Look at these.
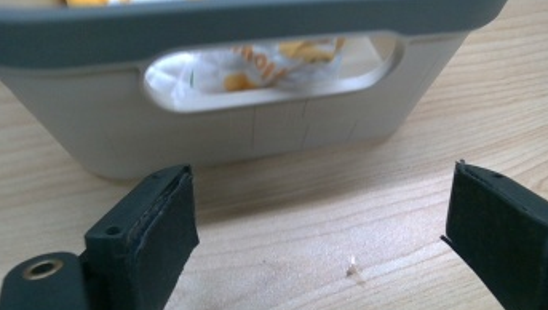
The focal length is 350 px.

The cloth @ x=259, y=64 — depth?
The camera's distance to the cloth @ x=259, y=64 comes out to 12.1 centimetres.
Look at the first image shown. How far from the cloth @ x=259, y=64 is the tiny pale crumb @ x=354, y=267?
Measured point to point, the tiny pale crumb @ x=354, y=267 and the cloth @ x=259, y=64 are 9.1 centimetres apart.
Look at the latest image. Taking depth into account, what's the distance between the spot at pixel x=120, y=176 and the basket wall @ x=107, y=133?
The straight-line distance between the spot at pixel x=120, y=176 and the basket wall @ x=107, y=133 is 3.7 centimetres.
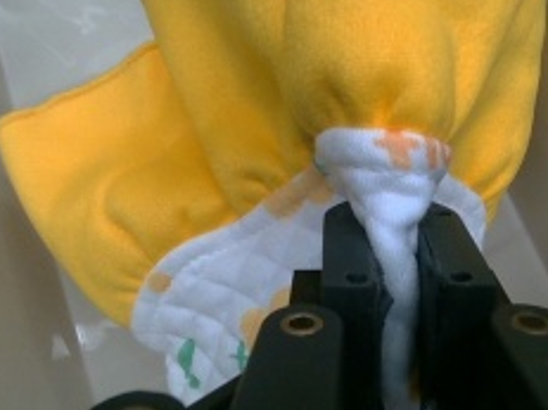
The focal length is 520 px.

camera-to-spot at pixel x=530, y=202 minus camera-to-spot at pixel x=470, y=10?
Along the optical axis, the spot at pixel x=530, y=202 is offset behind the spot at pixel x=470, y=10 by 10.5 centimetres.
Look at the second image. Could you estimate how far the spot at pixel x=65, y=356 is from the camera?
The depth at the spot at pixel x=65, y=356 is 18.4 centimetres.
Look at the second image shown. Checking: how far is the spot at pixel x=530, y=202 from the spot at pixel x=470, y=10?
The actual distance between the spot at pixel x=530, y=202 and the spot at pixel x=470, y=10 is close to 12.6 centimetres.
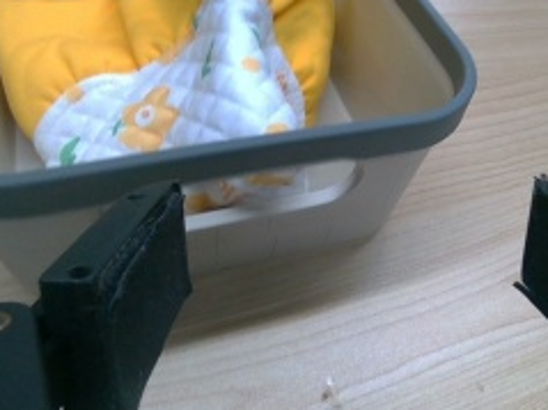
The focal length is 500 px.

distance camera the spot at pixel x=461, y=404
The z-distance from the camera to the spot at pixel x=461, y=404 is 19.6 centimetres.
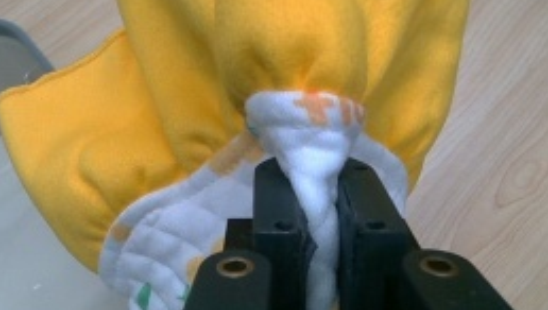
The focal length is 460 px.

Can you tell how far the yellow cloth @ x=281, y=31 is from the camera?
Seen from the camera, the yellow cloth @ x=281, y=31 lies at a depth of 8.3 centimetres.
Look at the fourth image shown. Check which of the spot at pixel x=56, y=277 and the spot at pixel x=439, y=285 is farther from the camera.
Checking the spot at pixel x=56, y=277 against the spot at pixel x=439, y=285, the farther from the camera turns out to be the spot at pixel x=56, y=277.
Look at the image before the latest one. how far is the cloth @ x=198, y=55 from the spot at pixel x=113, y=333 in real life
In the real scene, the spot at pixel x=113, y=333 and the cloth @ x=198, y=55 are separated by 15.1 centimetres, point to point.
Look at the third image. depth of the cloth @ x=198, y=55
The camera sees the cloth @ x=198, y=55 at a depth of 19.9 centimetres.
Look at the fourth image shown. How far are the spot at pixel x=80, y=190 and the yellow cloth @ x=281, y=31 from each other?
A string stretched from the spot at pixel x=80, y=190 to the yellow cloth @ x=281, y=31 would measure 7.1 centimetres.
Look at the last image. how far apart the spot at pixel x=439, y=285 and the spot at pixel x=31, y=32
The straight-line distance between the spot at pixel x=439, y=285 and the spot at pixel x=31, y=32 is 41.4 centimetres.
